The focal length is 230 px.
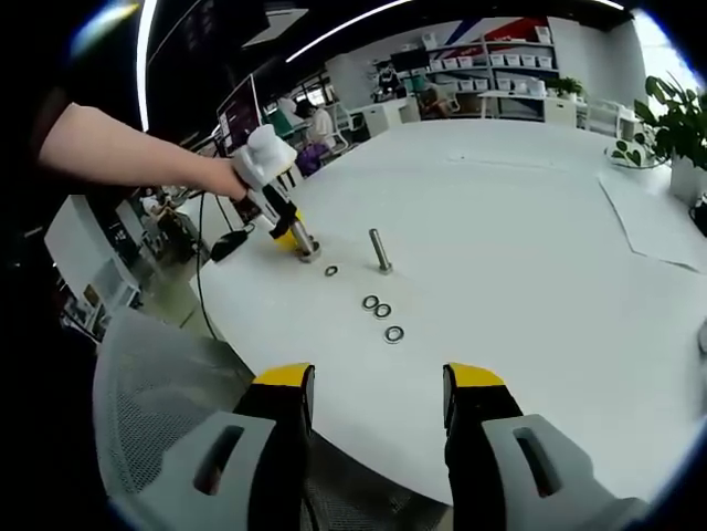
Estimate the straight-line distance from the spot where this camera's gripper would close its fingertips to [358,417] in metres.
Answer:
0.084

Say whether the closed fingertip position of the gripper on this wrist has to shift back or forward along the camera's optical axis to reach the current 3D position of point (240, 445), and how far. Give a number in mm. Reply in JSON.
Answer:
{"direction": "back", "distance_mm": 86}

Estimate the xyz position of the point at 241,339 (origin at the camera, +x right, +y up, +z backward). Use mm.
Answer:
(-175, -102, -271)

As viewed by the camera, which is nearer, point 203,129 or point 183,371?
point 183,371

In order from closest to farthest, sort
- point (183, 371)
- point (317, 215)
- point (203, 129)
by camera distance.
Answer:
point (183, 371) < point (317, 215) < point (203, 129)

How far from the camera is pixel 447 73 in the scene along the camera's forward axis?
375.9 centimetres

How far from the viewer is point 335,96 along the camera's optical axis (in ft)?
14.554

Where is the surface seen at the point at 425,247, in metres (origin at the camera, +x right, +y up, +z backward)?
(0.073, 0.022, -0.298)

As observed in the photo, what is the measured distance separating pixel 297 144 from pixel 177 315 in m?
2.381

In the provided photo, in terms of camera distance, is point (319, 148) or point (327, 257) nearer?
point (327, 257)

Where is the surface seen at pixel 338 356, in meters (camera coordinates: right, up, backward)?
(-0.031, -0.091, -0.216)

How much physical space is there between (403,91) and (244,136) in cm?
470.3

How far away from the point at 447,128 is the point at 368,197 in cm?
58.4

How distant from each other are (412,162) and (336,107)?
11.526 ft

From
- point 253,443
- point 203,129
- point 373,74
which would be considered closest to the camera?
point 253,443

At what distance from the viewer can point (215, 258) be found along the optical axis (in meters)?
0.482

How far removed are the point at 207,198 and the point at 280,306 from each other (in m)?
2.112

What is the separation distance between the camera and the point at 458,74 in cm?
362.3

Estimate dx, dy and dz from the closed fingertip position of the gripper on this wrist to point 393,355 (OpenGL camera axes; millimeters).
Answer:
(11, -28, -74)

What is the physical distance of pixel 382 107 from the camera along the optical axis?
2962 mm

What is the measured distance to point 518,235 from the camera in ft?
0.852

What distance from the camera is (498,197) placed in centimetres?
33.3

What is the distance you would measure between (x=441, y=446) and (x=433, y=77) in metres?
6.112

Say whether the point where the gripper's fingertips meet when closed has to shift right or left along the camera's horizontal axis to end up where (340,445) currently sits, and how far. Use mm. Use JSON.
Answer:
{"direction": "left", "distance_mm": 35}

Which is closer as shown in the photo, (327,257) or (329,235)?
(327,257)

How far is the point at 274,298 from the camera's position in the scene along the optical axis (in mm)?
314

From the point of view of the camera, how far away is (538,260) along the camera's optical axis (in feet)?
0.724
